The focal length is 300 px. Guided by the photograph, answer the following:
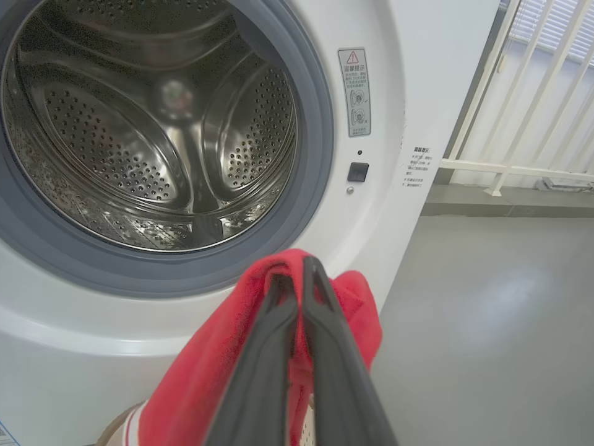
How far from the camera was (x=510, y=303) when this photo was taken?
107.5 centimetres

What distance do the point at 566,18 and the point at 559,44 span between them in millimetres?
107

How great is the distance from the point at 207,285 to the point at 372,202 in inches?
8.92

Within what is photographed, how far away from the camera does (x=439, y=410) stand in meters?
0.641

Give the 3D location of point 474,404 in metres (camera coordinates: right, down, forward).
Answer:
(0.421, 0.431, 0.673)

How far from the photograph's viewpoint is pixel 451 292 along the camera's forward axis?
1050 millimetres

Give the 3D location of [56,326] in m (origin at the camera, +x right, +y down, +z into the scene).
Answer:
(-0.287, 0.123, 0.347)

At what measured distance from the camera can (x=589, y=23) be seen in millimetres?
1375

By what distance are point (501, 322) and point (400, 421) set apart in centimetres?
61.0

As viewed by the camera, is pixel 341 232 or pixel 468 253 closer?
pixel 341 232

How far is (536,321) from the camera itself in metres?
1.017

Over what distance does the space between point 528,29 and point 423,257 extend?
3.869 feet

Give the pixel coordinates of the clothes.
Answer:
(195, 384)

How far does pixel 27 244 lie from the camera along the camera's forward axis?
0.292 meters

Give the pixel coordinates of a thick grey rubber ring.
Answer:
(311,123)

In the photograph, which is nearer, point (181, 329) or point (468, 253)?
point (181, 329)

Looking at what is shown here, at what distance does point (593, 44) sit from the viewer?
141.7 centimetres

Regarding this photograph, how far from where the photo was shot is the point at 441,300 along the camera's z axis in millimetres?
997

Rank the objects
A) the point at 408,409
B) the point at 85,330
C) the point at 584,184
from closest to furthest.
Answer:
the point at 85,330, the point at 408,409, the point at 584,184
